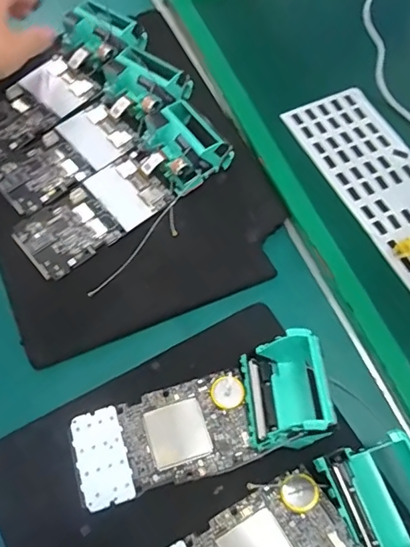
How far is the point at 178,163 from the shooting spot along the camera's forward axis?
16.44 inches

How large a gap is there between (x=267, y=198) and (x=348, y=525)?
273mm

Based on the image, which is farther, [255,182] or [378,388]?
[255,182]

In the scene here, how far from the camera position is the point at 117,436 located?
0.342m

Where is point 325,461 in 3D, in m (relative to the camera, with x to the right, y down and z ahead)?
(0.080, 0.126, 0.322)

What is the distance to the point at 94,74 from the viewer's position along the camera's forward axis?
49.5cm

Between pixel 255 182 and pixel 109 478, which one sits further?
pixel 255 182

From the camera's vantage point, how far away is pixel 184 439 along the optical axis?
13.36 inches

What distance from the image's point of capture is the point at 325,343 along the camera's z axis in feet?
1.287

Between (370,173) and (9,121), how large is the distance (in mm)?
343

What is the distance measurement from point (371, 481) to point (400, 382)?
0.251 feet

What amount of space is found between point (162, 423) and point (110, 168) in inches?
9.21

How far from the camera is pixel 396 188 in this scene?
0.449 m

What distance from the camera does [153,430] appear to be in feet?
1.123

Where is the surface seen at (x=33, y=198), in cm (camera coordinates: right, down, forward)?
(-15.3, -6.6, 43.0)

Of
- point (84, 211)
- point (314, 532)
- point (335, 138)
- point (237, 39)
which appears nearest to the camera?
point (314, 532)

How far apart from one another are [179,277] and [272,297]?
79mm

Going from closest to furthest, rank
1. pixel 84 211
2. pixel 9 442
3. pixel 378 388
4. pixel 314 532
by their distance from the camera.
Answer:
pixel 314 532 → pixel 9 442 → pixel 378 388 → pixel 84 211

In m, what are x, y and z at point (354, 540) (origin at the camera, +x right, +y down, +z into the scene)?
(0.092, 0.165, 0.296)

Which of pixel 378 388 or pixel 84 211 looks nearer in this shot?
pixel 378 388

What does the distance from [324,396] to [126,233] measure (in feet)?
0.700

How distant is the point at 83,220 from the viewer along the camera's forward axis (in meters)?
0.419

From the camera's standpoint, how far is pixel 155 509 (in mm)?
323
